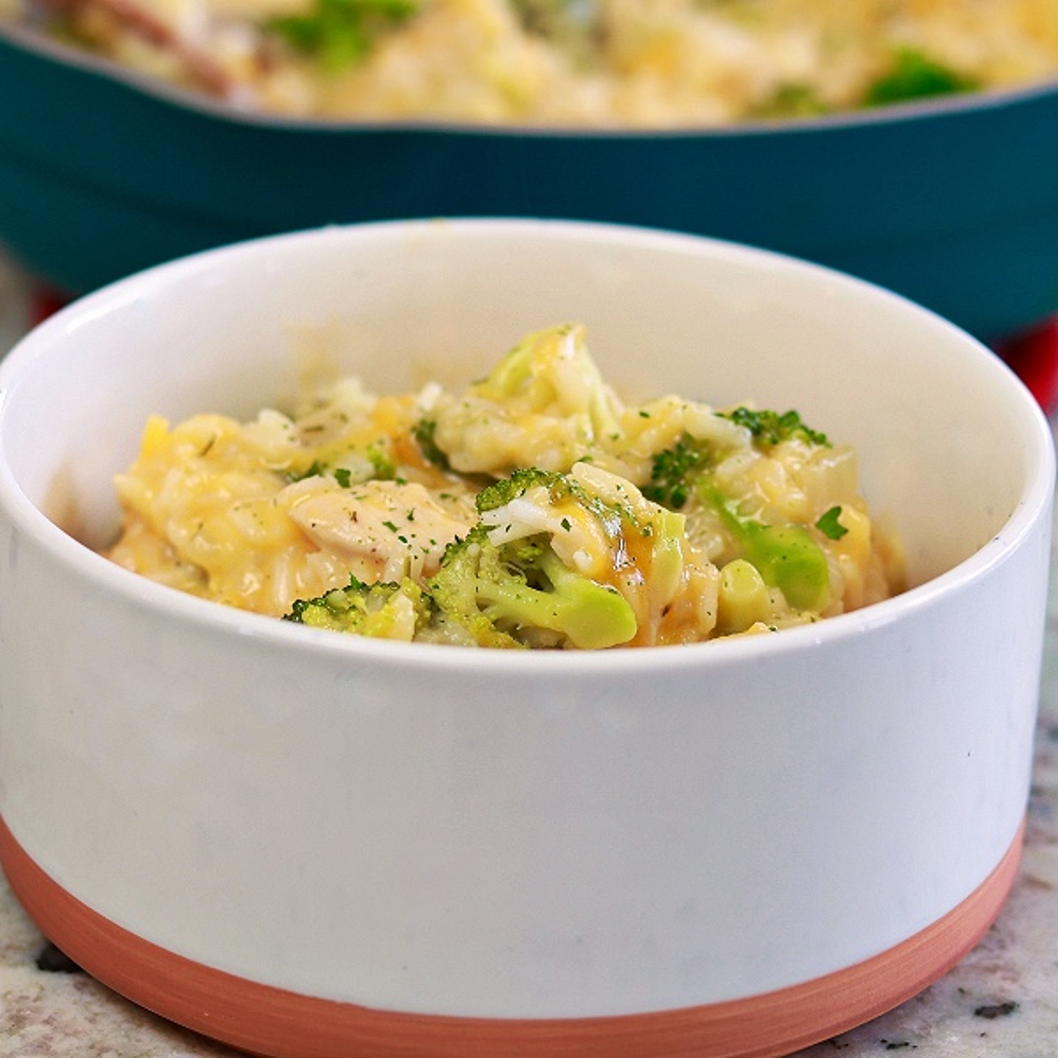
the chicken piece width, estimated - 1.3 cm
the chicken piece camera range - 36.2 cm
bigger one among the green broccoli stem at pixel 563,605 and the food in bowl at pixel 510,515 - the food in bowl
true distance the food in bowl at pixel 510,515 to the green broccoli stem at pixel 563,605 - 1.7 cm
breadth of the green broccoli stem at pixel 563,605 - 0.8 cm
